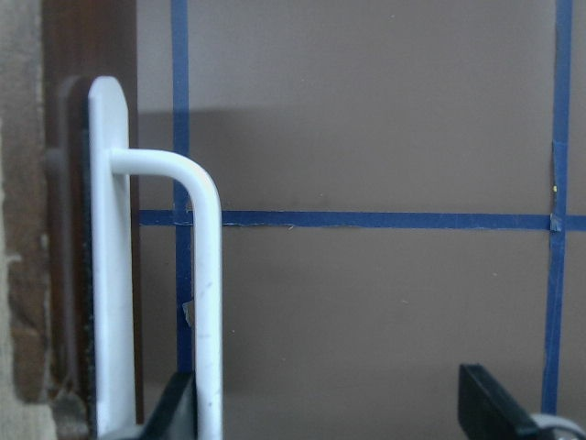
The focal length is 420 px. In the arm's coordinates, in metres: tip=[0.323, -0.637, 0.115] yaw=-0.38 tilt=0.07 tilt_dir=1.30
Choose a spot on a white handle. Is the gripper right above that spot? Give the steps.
White handle: pixel (114, 160)
Going straight down, the gripper lands at: (316, 307)
Offset right in the image ~ -0.059 m
Offset up in the image ~ 0.078 m
Image right, in the arm's axes = (cos(yaw), sin(yaw)) = (cos(-0.38), sin(-0.38)) = (0.929, -0.371)
Image up, in the arm's axes = (-sin(yaw), cos(yaw)) = (0.371, 0.929)
Move = offset right * image right + offset up * image up = -0.059 * (0.929, -0.371) + 0.078 * (0.371, 0.929) = (-0.026, 0.094) m
Goal = tip + move = (0.323, -0.637) + (-0.026, 0.094) = (0.297, -0.543) m
Distance to move = sqrt((-0.026)**2 + 0.094**2) = 0.098 m
Lined up (within 0.02 m)? 0.098 >= 0.02, so no
